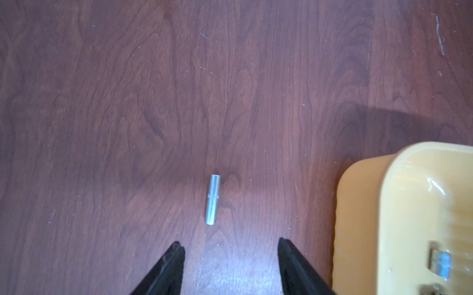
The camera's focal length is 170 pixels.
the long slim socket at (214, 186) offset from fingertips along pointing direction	2.8 inches
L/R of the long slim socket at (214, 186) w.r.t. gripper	left
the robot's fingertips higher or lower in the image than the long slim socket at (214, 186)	lower
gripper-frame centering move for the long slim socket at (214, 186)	left: 0.8 inches and down: 0.8 inches
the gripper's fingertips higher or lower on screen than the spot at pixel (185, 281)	higher
